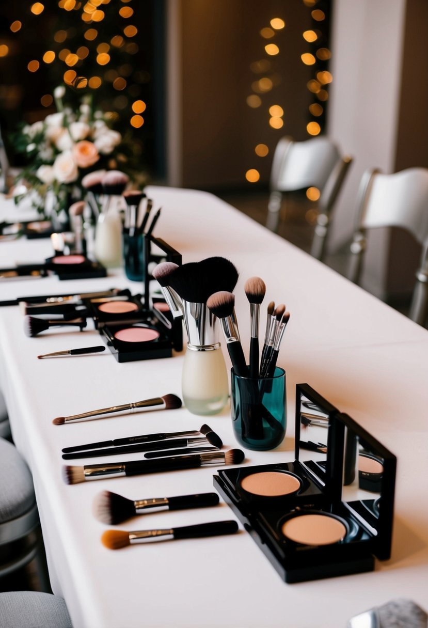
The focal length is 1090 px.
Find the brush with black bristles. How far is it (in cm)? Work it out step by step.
Location: (149, 465)
Endpoints: (63, 475), (243, 455)
Span in pixels = sqrt((243 - 63)^2 + (475 - 455)^2) = 181 px
Real span ≈ 16.8 cm
Distance from the camera = focal length * real span / span in pixels = 1090 * 16.8 / 181 = 101.2 cm
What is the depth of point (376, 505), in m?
0.884
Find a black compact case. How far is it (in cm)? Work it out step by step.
Location: (319, 497)
Endpoints: (295, 581), (342, 413)
Span in pixels = sqrt((342 - 295)^2 + (581 - 413)^2) = 174 px
Real span ≈ 14.5 cm
Distance from the camera = focal length * real span / span in pixels = 1090 * 14.5 / 174 = 90.8 cm
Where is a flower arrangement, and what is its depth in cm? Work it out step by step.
Location: (70, 154)
Endpoints: (16, 188), (116, 116)
Span in pixels = sqrt((116 - 16)^2 + (188 - 116)^2) = 123 px
Real span ≈ 20.9 cm
Distance from the camera = focal length * real span / span in pixels = 1090 * 20.9 / 123 = 185.2 cm
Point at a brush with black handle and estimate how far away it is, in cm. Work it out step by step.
Location: (255, 303)
Endpoints: (254, 377), (255, 277)
Span in pixels = sqrt((255 - 254)^2 + (377 - 277)^2) = 100 px
Real span ≈ 9.4 cm
Distance from the camera = focal length * real span / span in pixels = 1090 * 9.4 / 100 = 102.5 cm
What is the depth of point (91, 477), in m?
1.003
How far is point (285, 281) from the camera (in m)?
1.624
